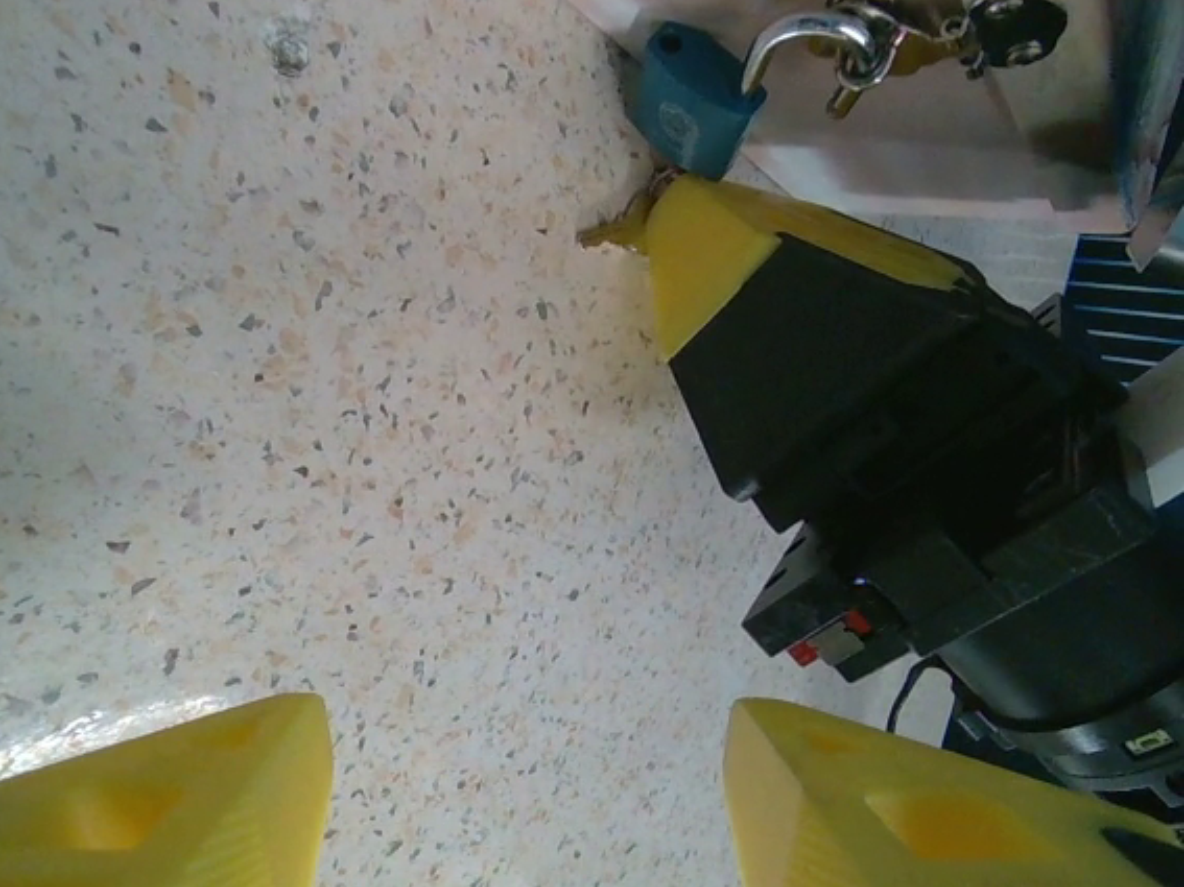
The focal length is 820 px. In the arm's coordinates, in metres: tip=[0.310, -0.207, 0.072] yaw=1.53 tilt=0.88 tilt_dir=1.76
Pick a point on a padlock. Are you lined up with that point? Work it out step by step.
Padlock: at (694, 111)
Where the gripper would land, going straight down: (241, 578)
Error right in the image ≈ 0.089 m
Error up in the image ≈ 0.075 m
Image right, in the arm's axes = (cos(yaw), sin(yaw)) = (cos(1.53), sin(1.53)) = (0.041, 0.999)
Image up, in the arm's axes = (-sin(yaw), cos(yaw)) = (-0.999, 0.041)
Move = error right · image right + error up · image up = 0.089 · (0.041, 0.999) + 0.075 · (-0.999, 0.041) = (-0.071, 0.092) m
New position = tip + move = (0.310, -0.207) + (-0.071, 0.092) = (0.239, -0.115) m
Distance to move = √((-0.071)² + 0.092²) = 0.116 m
Lined up (within 0.02 m)? 0.116 ≥ 0.02, so no
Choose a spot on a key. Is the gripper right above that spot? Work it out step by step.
Key: at (619, 228)
Where the gripper would land, going straight down: (241, 578)
Error right in the image ≈ 0.096 m
Error up in the image ≈ 0.052 m
Image right, in the arm's axes = (cos(yaw), sin(yaw)) = (cos(1.53), sin(1.53)) = (0.041, 0.999)
Image up, in the arm's axes = (-sin(yaw), cos(yaw)) = (-0.999, 0.041)
Move = error right · image right + error up · image up = 0.096 · (0.041, 0.999) + 0.052 · (-0.999, 0.041) = (-0.048, 0.098) m
New position = tip + move = (0.310, -0.207) + (-0.048, 0.098) = (0.262, -0.109) m
Distance to move = √((-0.048)² + 0.098²) = 0.109 m
Lined up (within 0.02 m)? 0.109 ≥ 0.02, so no
